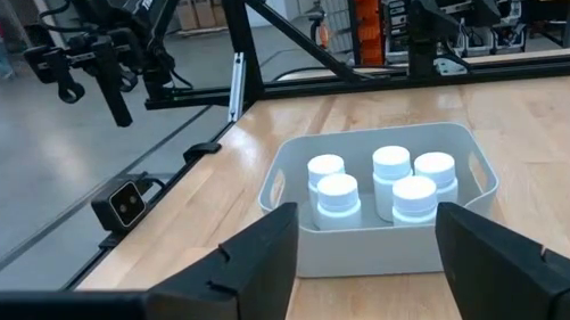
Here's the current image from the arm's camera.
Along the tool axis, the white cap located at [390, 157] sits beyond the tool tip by 0.233 m.
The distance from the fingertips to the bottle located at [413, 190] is 0.197 m.
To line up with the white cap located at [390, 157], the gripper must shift right.
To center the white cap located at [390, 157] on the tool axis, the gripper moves 0.047 m right and 0.072 m down.
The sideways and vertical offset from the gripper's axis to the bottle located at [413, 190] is 0.057 m right and 0.077 m down.
